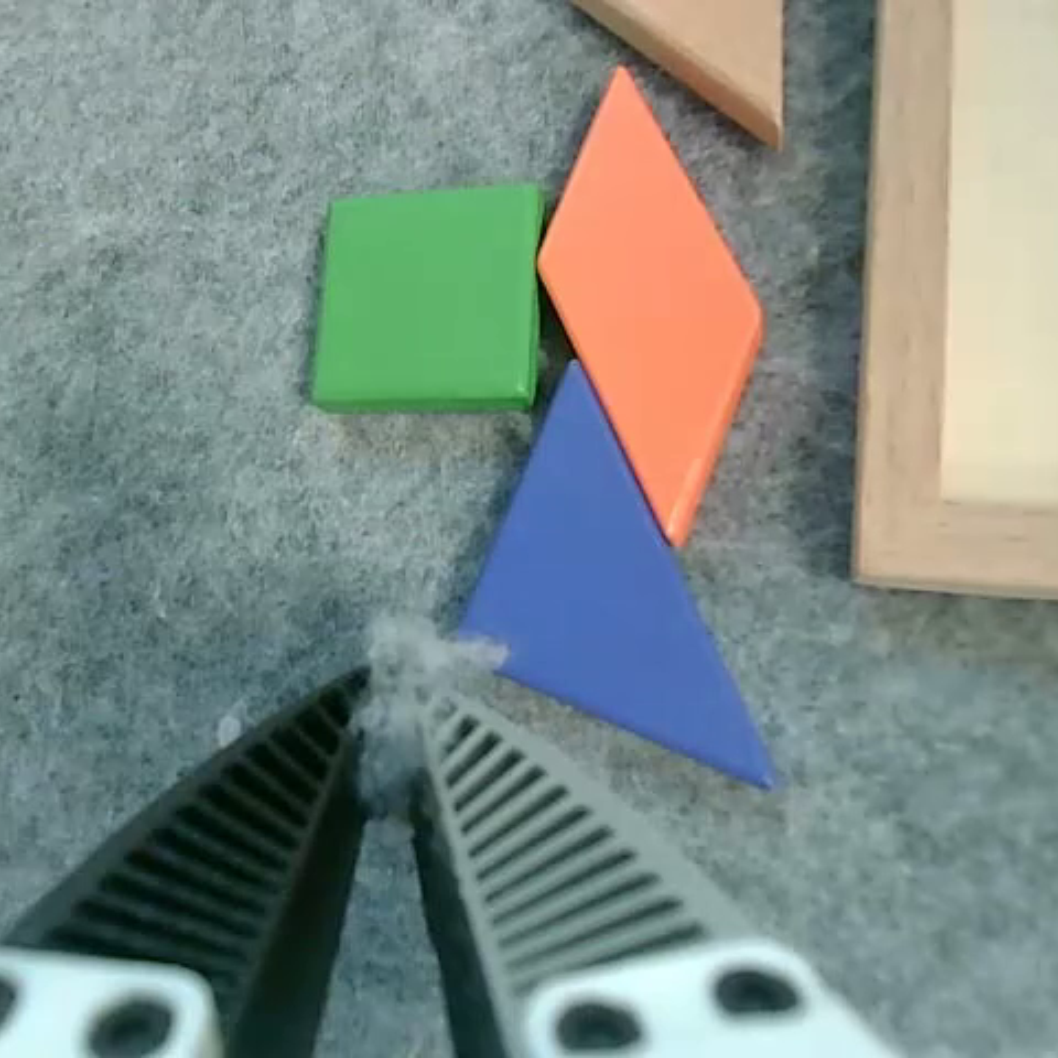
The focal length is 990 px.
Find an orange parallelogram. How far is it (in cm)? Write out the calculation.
Pixel: (655, 333)
Edge pixels: (571, 345), (737, 264)
Size in pixels = √((737 - 571)² + (345 - 264)²) = 185 px
Physical size ≈ 2.5 cm
Depth = focal length · physical size / size in pixels = 990 · 2.5 / 185 = 13.4 cm
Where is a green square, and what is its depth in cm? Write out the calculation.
Pixel: (428, 300)
Edge pixels: (426, 190), (426, 411)
Size in pixels = 411 - 190 = 221 px
Physical size ≈ 3.6 cm
Depth = focal length · physical size / size in pixels = 990 · 3.6 / 221 = 16.1 cm
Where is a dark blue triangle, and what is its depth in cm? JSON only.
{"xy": [602, 598], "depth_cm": 13.8}
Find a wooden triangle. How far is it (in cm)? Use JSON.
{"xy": [710, 54], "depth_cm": 14.8}
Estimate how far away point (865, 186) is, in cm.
14.6
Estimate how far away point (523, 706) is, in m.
0.148
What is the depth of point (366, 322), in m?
0.159
